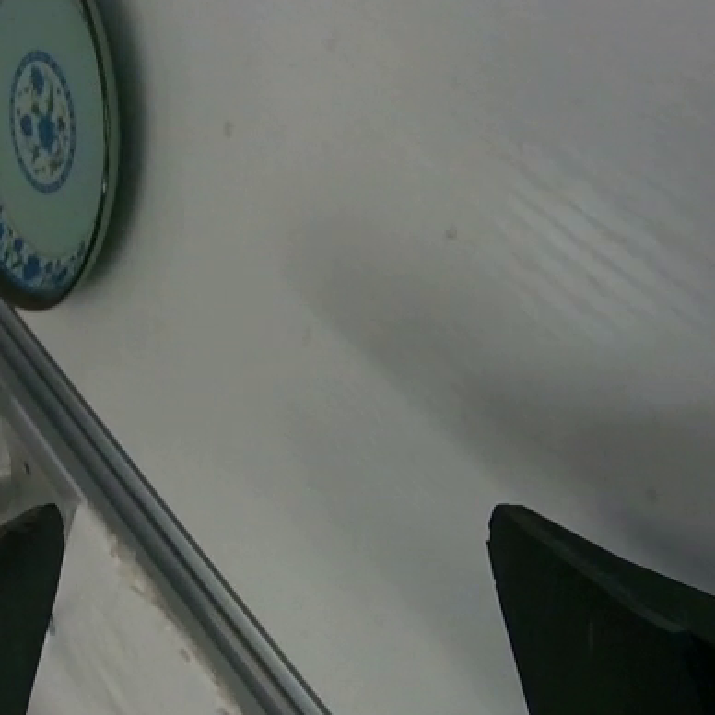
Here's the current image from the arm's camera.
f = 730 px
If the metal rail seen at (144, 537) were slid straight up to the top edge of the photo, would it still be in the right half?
no
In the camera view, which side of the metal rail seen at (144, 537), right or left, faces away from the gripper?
left
